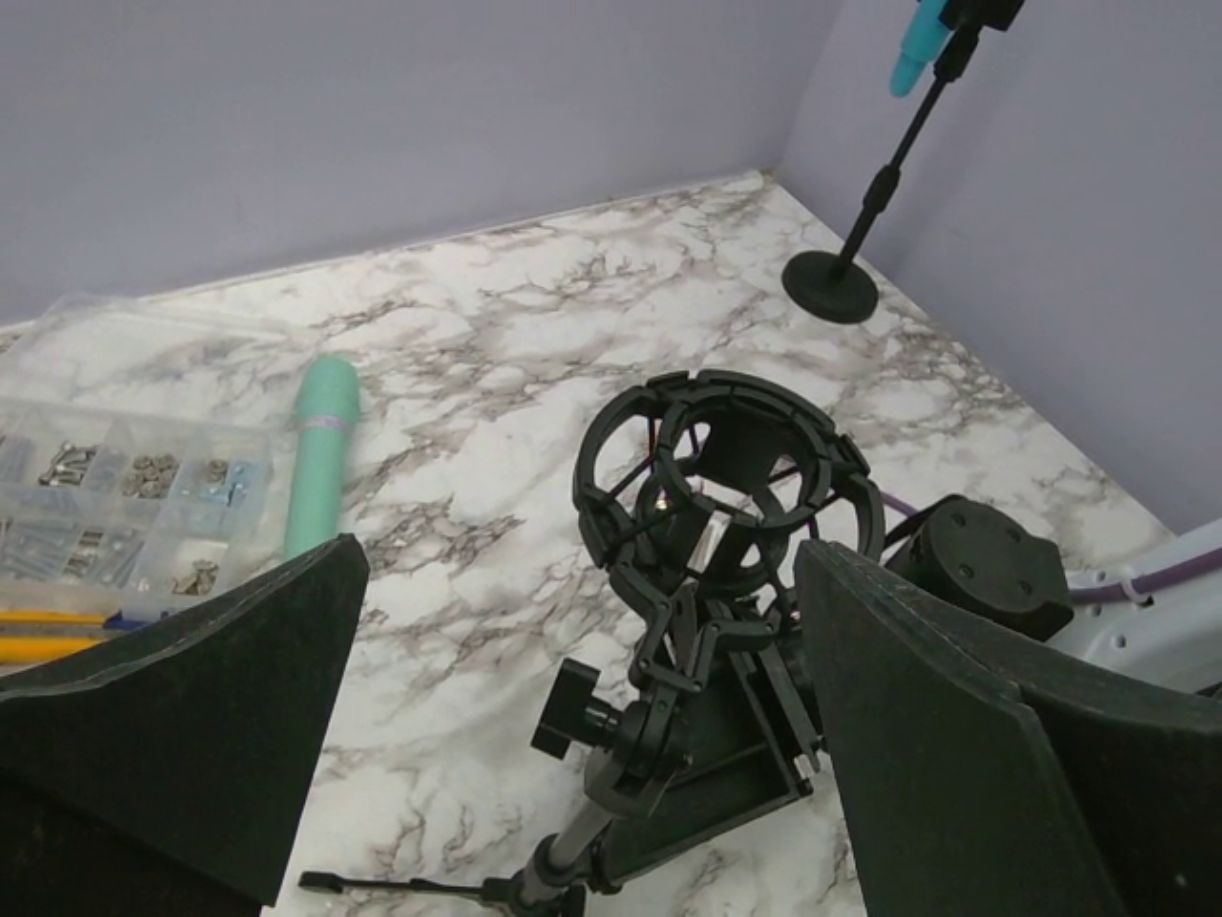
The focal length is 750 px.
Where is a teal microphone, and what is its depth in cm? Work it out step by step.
Position in the image: (329, 400)
Endpoints: (296, 456), (346, 460)
Span in pixels = √((346 − 296)² + (460 − 456)²) = 50 px
Actual span ≈ 3.3 cm
Depth = focal length × actual span ÷ span in pixels = 750 × 3.3 ÷ 50 = 49.5 cm
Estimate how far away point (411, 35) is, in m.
0.594
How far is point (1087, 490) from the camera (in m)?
0.724
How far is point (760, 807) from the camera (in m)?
0.298
